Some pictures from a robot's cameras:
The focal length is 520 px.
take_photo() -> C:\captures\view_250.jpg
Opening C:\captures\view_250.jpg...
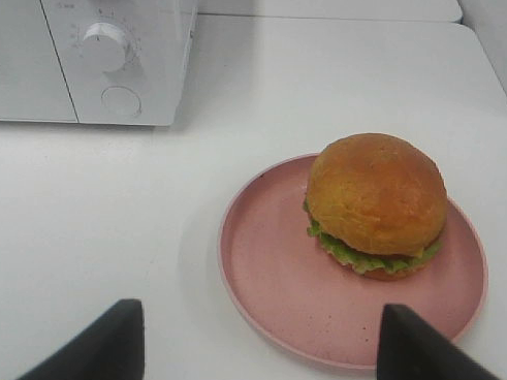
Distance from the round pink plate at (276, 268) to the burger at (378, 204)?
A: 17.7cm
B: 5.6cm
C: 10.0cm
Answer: C: 10.0cm
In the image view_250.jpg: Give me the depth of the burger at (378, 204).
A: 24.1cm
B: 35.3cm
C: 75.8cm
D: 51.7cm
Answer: B: 35.3cm
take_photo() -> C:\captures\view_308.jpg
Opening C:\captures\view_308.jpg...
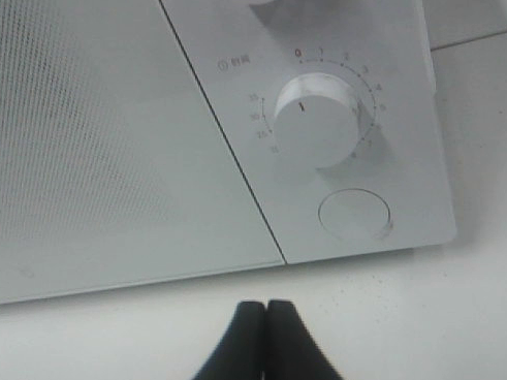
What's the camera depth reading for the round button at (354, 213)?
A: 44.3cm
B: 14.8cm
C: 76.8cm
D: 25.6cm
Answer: D: 25.6cm
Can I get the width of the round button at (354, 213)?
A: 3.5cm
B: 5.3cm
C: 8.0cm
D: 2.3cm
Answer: A: 3.5cm
